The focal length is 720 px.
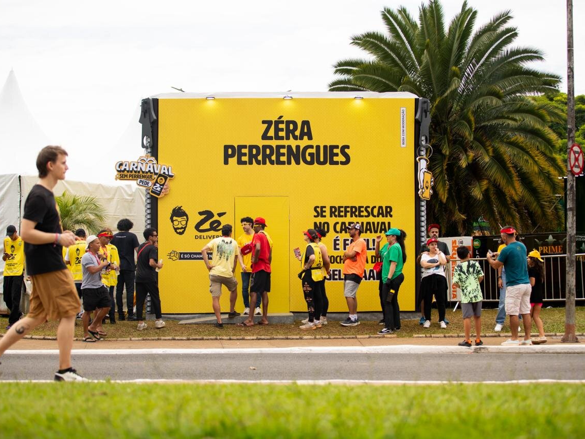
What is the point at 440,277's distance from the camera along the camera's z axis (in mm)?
14058

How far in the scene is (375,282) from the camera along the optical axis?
49.5ft

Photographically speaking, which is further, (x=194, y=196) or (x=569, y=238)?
(x=194, y=196)

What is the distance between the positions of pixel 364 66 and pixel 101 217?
9.74 metres

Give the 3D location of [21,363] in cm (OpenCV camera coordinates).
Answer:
(-359, 190, 949)

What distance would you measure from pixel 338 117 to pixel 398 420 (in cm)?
1123

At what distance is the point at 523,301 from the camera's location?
11.4 metres

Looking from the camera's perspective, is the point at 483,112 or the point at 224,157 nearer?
the point at 224,157

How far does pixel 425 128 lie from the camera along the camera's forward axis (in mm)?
15105

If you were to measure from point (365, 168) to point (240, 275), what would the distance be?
3.47m

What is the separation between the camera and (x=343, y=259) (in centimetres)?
1488

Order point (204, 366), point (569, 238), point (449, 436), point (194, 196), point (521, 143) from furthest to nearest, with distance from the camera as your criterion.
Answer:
point (521, 143) > point (194, 196) > point (569, 238) > point (204, 366) > point (449, 436)

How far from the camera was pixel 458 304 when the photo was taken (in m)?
19.2

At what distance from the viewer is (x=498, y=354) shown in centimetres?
1080

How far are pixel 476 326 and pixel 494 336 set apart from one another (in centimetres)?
187

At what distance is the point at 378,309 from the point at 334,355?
4588mm

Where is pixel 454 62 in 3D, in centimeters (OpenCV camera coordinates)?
(504, -490, 2243)

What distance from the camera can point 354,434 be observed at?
411cm

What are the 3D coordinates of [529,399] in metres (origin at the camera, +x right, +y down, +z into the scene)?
(1.82, 1.38, 5.53)

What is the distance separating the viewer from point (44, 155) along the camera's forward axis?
260 inches

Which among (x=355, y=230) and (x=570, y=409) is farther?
(x=355, y=230)

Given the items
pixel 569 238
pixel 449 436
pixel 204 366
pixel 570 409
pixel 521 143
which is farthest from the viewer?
pixel 521 143

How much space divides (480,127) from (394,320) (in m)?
11.6
